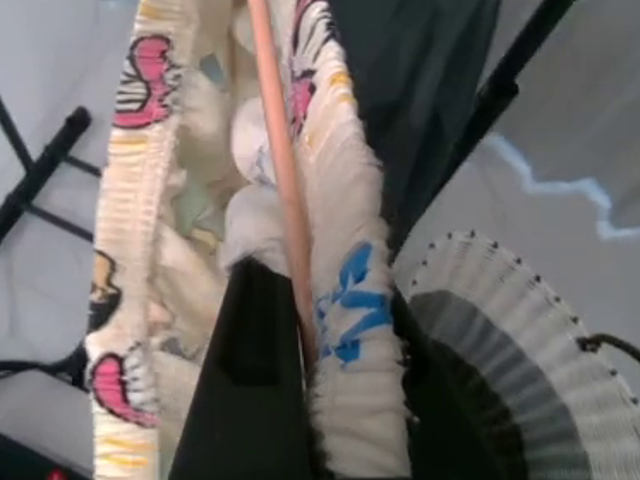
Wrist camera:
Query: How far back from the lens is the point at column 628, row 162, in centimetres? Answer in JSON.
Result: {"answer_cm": 130.0}
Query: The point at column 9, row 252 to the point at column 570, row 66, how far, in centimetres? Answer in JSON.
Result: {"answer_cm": 121.2}
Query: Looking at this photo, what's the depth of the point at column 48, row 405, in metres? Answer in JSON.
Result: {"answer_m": 0.754}
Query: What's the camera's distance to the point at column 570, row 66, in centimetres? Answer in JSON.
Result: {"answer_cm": 114.5}
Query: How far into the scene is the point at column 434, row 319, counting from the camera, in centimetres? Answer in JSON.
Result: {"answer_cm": 98.7}
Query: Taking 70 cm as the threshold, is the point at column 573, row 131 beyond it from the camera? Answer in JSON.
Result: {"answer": true}
